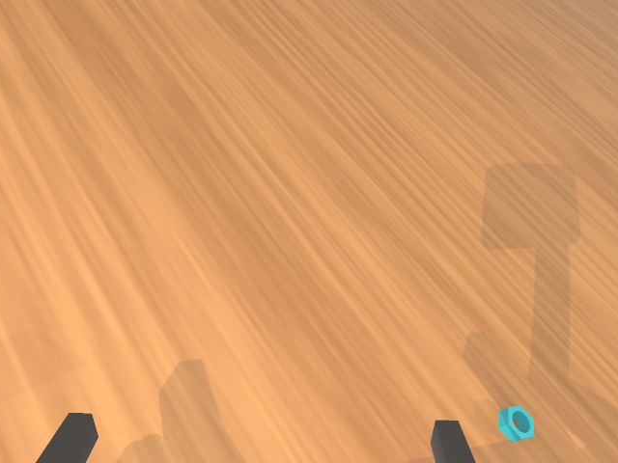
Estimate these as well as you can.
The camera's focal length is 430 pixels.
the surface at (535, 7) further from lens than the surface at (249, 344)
Yes.
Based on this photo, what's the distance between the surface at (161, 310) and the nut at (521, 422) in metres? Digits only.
0.164
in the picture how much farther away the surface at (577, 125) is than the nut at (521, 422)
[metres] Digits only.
0.218
